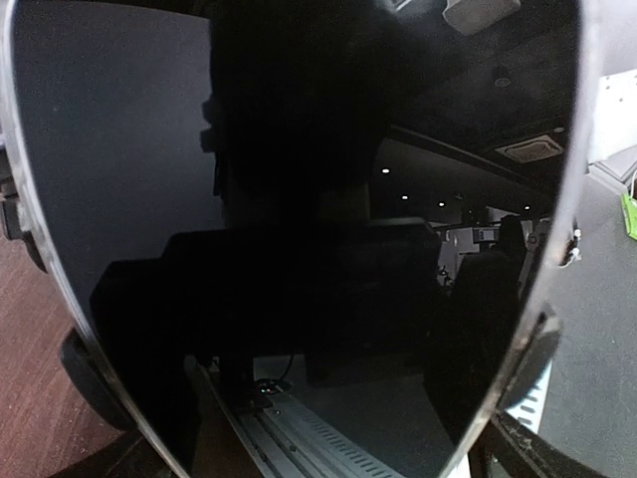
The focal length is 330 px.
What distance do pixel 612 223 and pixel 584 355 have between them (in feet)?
0.720

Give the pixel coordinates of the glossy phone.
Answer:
[318, 149]

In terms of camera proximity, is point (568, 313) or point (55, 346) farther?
point (568, 313)

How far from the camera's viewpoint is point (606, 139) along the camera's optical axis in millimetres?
193

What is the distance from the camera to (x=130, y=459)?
5.8 cm

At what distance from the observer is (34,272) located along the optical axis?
26.1 cm

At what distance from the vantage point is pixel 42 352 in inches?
8.93

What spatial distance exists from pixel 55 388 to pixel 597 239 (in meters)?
0.623

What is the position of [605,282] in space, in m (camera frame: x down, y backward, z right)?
(0.040, -0.308, 0.338)

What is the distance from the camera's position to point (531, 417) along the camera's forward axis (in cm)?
23.5

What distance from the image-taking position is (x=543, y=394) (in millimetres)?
245

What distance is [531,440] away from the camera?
0.062 metres

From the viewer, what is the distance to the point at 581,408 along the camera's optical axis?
9.35 inches

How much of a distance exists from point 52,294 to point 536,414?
47.4 cm

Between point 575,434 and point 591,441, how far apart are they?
0.026 m

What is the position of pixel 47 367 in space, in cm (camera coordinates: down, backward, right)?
(10.9, -22.1, -25.7)
